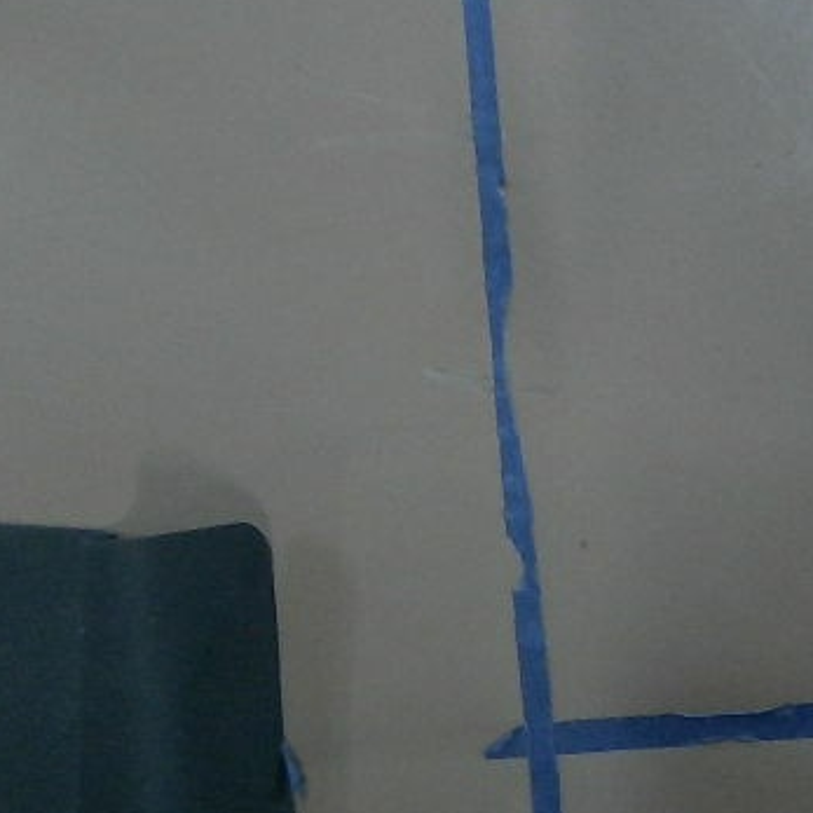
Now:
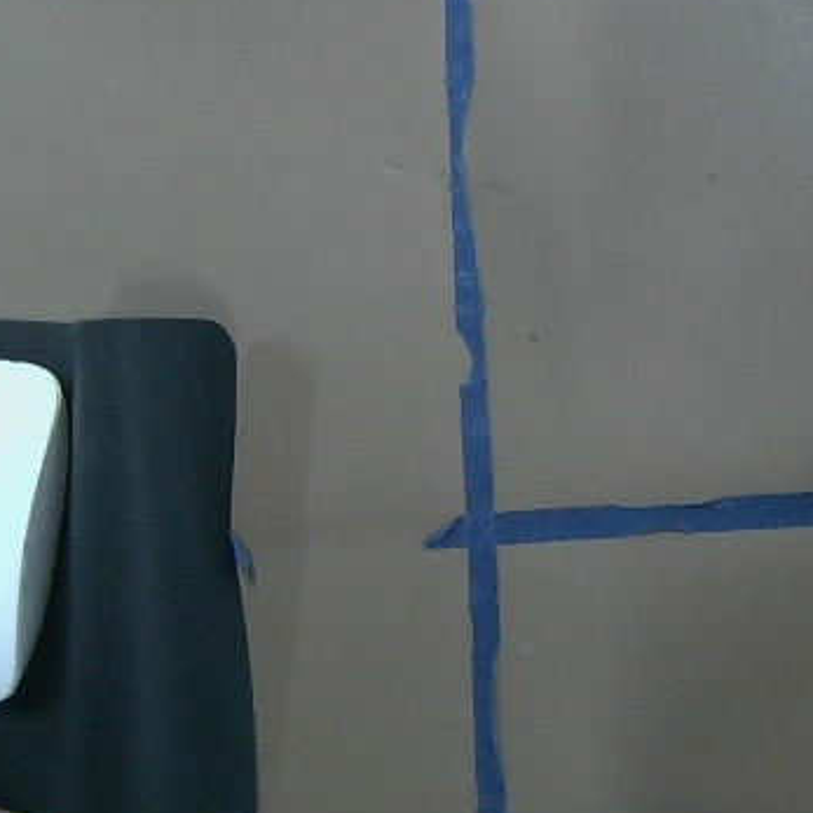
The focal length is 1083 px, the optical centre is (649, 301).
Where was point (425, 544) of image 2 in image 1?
[484, 755]
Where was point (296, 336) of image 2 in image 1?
[344, 542]
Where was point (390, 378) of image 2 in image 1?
[440, 585]
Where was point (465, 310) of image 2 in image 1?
[514, 515]
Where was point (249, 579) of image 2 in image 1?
[302, 795]
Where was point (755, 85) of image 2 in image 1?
[793, 285]
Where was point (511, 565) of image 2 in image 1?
[573, 776]
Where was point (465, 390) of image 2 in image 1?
[517, 596]
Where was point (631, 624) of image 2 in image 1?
out of view
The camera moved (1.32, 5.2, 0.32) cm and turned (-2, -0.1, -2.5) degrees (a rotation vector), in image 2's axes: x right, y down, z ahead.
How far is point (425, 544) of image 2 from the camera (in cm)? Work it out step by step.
Same point in image 1: (484, 755)
Lens distortion: small
With the camera's turn undone = (484, 755) rotated by (2, 0.1, 2.5) degrees = (470, 704)
Shift in y = 704 - 544 = 160 px
Pixels from centre = 704 - 301 = 403 px
Depth = (focal length * move down - pixels from centre * move ahead) / shift = (1083 * 5.2 - 403 * 0.32) / 160 = (5631.6 - 128.96) / 160 = 5502.64 / 160 = 34.4 cm
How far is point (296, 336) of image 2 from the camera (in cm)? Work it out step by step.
Same point in image 1: (344, 542)
Lens distortion: small
With the camera's turn undone = (344, 542) rotated by (2, 0.1, 2.5) degrees = (339, 489)
Shift in y = 489 - 336 = 153 px
Pixels from centre = 489 - 301 = 188 px
Depth = (focal length * move down - pixels from centre * move ahead) / shift = (1083 * 5.2 - 188 * 0.32) / 153 = (5631.6 - 60.16) / 153 = 5571.44 / 153 = 36.4 cm
